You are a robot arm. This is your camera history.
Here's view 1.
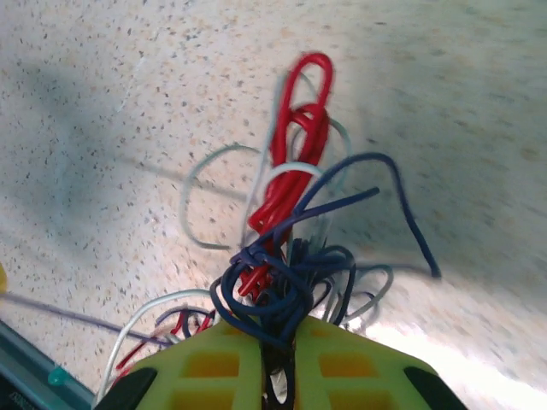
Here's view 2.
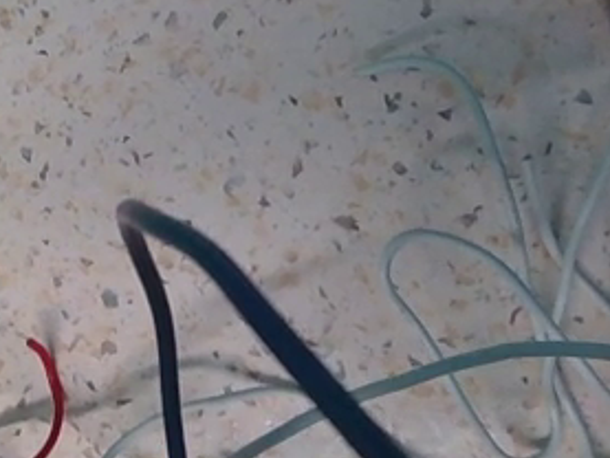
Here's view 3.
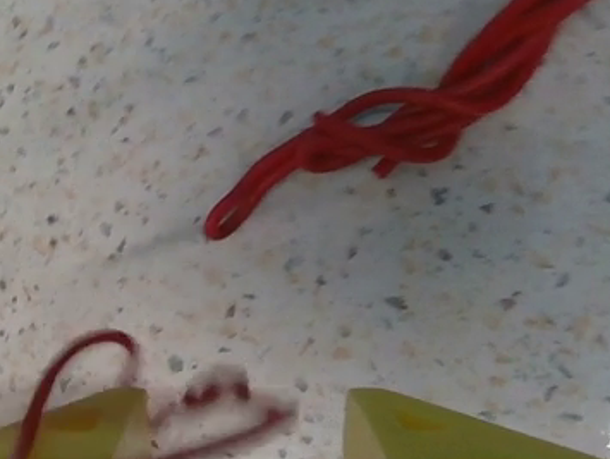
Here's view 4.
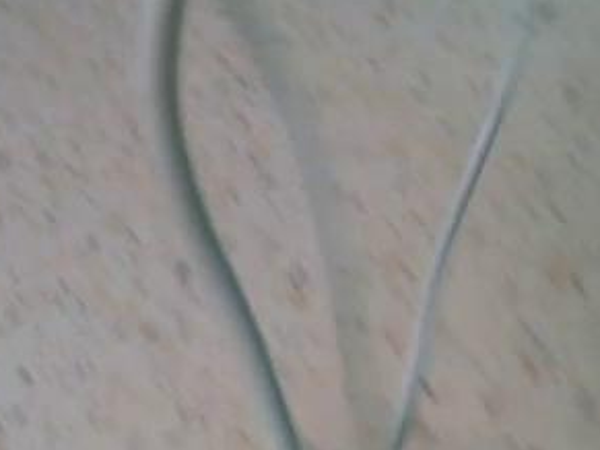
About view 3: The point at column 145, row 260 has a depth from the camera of 148 mm.
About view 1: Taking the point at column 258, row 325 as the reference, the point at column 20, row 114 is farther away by 158 mm.
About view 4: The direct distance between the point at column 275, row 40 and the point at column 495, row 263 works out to 99 mm.
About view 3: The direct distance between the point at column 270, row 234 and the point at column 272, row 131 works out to 22 mm.
